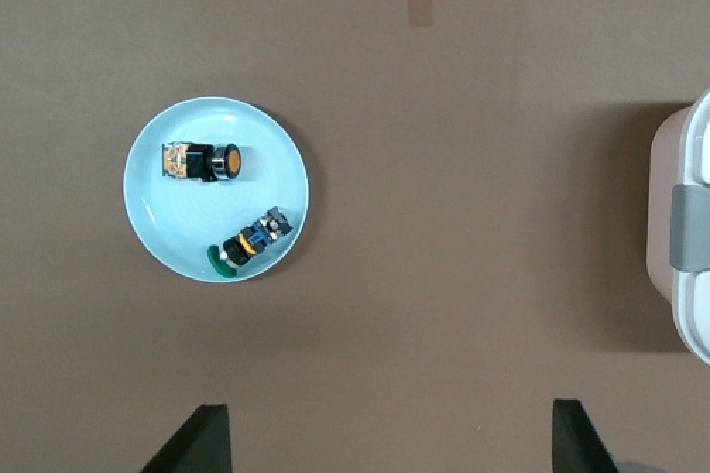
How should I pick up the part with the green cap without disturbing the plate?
Grip it gently across its narrow body and lift it straight up so it doesn't drag on the plate.
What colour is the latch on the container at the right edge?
Grey.
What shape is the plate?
The plate is round.
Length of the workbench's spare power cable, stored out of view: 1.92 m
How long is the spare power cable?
The spare power cable is 1.92 m long.
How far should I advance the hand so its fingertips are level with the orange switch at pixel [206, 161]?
approx. 367 millimeters
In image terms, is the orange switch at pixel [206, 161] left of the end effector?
yes
